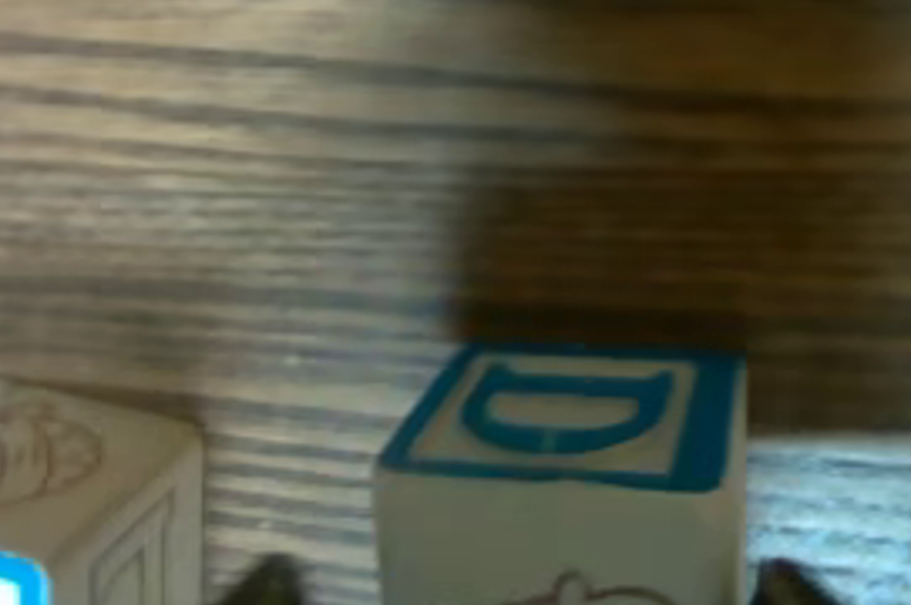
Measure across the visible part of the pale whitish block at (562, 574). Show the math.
Physical span: about 3.0 cm
Edges: (380, 567), (740, 581)
Apparent span = sqrt((740 - 380)^2 + (581 - 567)^2) = 360 px
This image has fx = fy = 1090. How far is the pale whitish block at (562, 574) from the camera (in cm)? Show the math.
Depth = focal length * physical span / apparent span = 1090 * 3.0 / 360 = 9.1 cm
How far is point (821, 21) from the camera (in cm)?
10.1
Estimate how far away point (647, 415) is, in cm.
9.8
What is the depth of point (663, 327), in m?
0.113
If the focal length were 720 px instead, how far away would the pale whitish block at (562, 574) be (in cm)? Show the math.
Depth = focal length * physical span / apparent span = 720 * 3.0 / 360 = 6.0 cm
